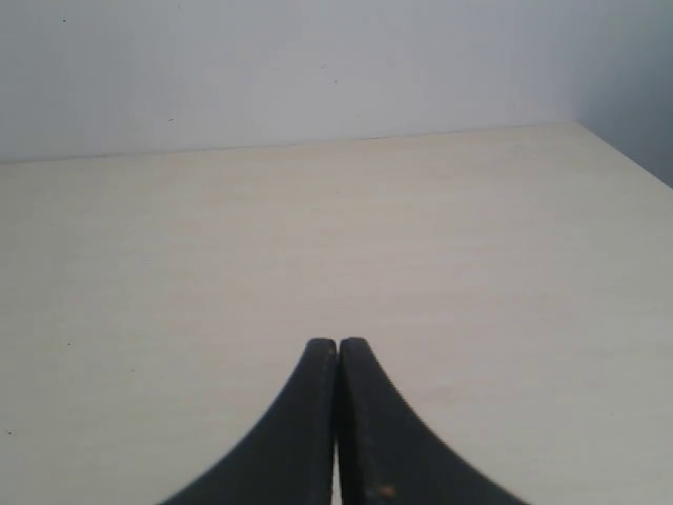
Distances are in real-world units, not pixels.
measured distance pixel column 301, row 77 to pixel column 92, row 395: 17.4 inches.
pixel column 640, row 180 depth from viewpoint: 23.3 inches.
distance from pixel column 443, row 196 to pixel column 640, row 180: 9.1 inches.
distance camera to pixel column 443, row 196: 22.0 inches.
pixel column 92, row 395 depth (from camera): 13.2 inches.
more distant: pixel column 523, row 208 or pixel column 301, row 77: Pixel column 301, row 77.
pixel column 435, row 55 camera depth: 25.3 inches.
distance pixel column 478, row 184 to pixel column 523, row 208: 2.5 inches.
